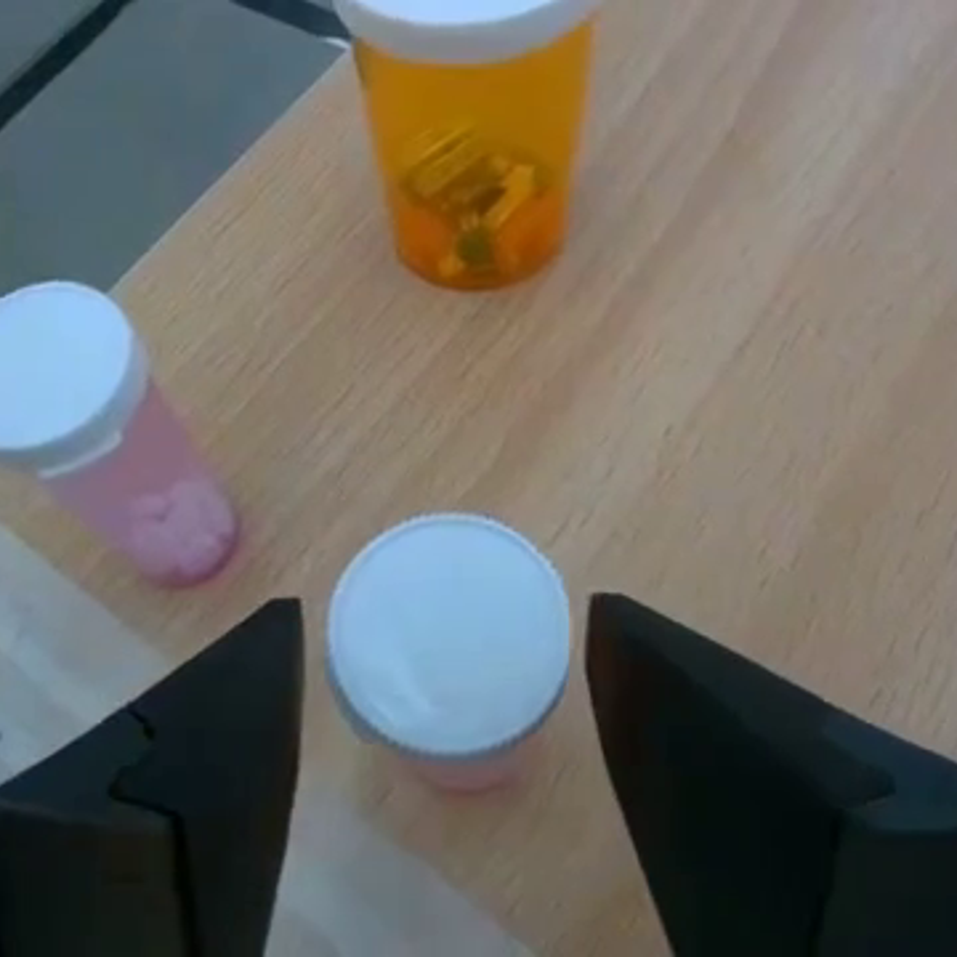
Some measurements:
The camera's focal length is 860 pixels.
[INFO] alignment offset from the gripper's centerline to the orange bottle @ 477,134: Right by 0.3 inches; up by 2.4 inches
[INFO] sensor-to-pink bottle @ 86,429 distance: 4.3 inches
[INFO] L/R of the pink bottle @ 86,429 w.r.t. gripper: Left
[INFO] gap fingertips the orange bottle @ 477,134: 3.5 inches
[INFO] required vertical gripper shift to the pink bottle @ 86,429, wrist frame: Up by 1.0 inches
